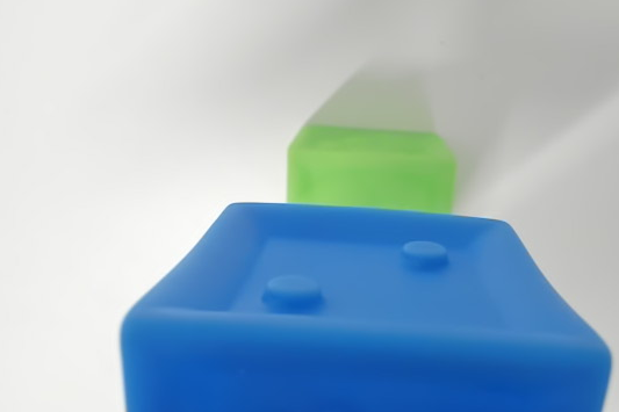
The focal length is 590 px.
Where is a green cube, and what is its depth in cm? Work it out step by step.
Position in the image: (391, 170)
Endpoints: (289, 163), (454, 174)
Apparent size = √((454 − 289)² + (174 − 163)²) = 165 px
Real size ≈ 5.3 cm
Distance = focal length × real size / apparent size = 590 × 5.3 / 165 = 19.0 cm
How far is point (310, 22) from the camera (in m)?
0.22
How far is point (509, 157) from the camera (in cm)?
23.6
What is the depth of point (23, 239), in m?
0.25
